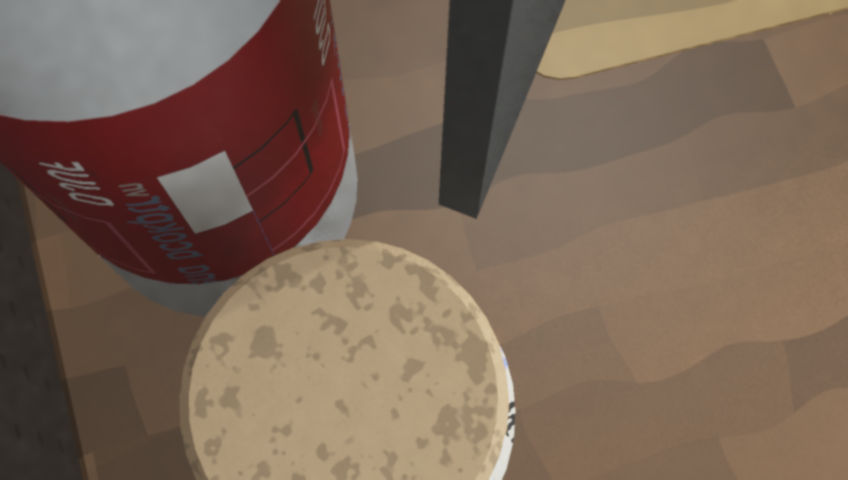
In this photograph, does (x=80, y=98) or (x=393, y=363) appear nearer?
(x=80, y=98)

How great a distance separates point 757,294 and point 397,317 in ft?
0.517

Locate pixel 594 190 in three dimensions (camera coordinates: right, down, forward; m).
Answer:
(0.048, -0.014, 0.336)

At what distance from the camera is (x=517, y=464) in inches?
12.45

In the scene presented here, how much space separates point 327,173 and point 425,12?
3.73 inches

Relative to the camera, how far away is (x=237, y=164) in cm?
22.2

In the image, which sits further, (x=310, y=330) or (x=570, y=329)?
(x=570, y=329)

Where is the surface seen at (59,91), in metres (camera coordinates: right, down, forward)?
(-0.052, -0.021, 0.171)

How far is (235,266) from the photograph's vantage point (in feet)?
0.916

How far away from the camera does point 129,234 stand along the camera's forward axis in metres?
0.244

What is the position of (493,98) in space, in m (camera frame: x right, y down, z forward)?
(0.010, -0.020, 0.171)

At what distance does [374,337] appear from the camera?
0.203 m

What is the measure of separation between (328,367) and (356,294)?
0.013 meters

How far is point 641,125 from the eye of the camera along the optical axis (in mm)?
341

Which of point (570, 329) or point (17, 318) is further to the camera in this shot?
point (17, 318)

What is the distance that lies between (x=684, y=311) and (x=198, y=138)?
171mm

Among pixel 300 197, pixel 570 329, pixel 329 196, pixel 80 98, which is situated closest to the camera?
pixel 80 98

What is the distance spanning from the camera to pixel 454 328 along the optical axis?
20.4 centimetres

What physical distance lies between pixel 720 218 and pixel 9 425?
2.134 feet

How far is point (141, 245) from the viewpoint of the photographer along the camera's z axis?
25.3 cm

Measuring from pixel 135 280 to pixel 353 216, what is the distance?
65 millimetres

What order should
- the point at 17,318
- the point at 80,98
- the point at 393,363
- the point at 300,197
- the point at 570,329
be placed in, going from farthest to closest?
the point at 17,318 > the point at 570,329 > the point at 300,197 > the point at 393,363 > the point at 80,98

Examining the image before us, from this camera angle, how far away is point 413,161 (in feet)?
1.110
